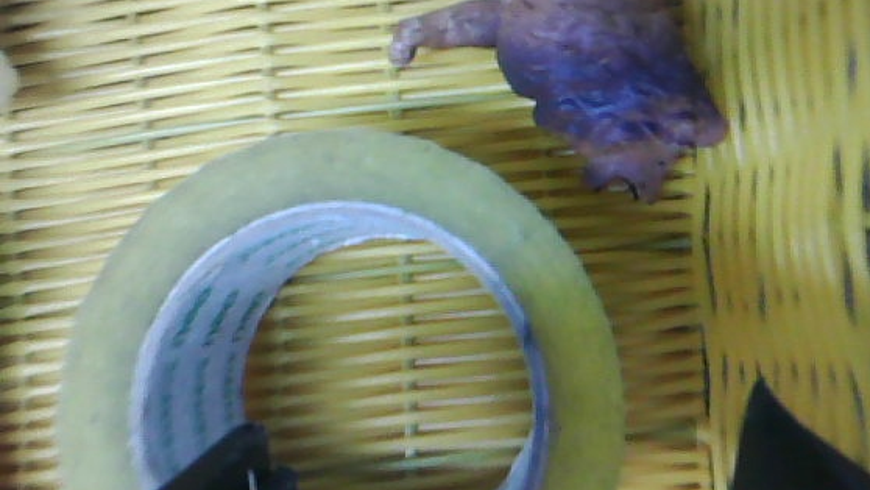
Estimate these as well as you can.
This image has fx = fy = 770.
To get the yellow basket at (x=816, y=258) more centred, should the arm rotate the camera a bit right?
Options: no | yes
yes
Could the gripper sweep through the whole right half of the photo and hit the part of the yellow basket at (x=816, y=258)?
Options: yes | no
yes
